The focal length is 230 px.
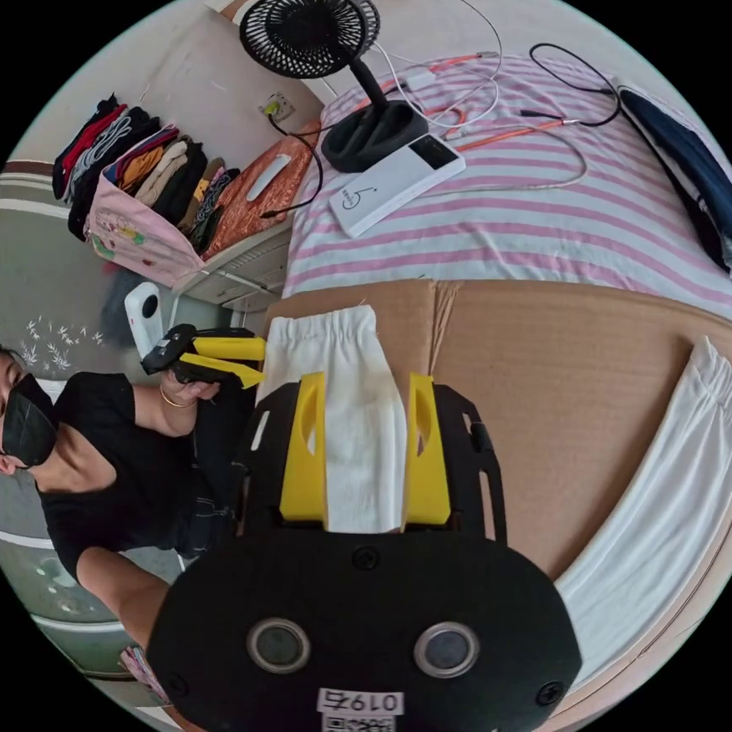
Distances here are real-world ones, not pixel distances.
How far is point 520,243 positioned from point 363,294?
0.802ft

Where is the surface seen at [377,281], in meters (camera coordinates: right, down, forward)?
(0.019, -0.138, 0.372)

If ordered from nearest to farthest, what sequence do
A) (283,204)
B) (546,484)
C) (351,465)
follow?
(546,484)
(351,465)
(283,204)

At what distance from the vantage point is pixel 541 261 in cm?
25.3

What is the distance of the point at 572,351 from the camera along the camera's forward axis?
20.6 centimetres

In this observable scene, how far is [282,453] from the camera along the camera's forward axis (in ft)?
0.242

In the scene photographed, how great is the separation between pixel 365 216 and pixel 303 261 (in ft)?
0.518

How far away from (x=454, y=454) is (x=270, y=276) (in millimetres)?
1344

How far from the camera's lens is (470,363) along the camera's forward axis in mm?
262

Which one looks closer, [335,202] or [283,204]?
[335,202]

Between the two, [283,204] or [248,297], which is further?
[248,297]

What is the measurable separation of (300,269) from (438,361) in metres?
0.348

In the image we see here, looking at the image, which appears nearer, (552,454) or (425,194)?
(552,454)

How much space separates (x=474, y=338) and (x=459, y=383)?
0.056 metres

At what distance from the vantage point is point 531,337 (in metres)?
0.231

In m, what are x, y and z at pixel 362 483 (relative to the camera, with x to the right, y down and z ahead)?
(-0.005, 0.169, 0.314)

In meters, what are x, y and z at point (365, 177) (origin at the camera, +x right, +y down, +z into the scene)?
(0.000, -0.367, 0.378)

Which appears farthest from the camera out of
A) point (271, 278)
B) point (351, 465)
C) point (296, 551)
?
point (271, 278)

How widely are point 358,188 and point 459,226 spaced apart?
0.215 m

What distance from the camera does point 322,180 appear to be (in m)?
0.441

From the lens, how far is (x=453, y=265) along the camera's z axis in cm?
31.2

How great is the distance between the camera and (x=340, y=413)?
339 millimetres

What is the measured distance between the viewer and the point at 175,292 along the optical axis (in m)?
1.411
